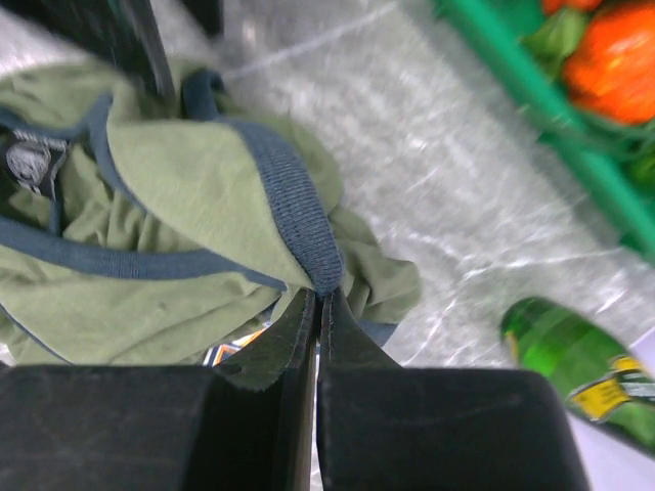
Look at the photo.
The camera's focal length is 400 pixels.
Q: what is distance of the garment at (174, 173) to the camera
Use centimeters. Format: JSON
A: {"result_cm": 15.6}
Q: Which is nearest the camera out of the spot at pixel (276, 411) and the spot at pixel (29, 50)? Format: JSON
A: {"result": "spot at pixel (276, 411)"}
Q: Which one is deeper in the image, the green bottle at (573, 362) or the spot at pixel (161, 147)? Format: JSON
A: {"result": "green bottle at (573, 362)"}
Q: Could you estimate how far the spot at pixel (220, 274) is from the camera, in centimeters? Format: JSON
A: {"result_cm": 23.5}
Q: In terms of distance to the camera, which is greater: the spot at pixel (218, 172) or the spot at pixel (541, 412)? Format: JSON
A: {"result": "spot at pixel (218, 172)"}
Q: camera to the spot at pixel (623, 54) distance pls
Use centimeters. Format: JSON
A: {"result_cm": 24.9}
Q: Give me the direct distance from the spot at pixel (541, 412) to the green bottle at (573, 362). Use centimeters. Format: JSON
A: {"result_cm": 30.4}
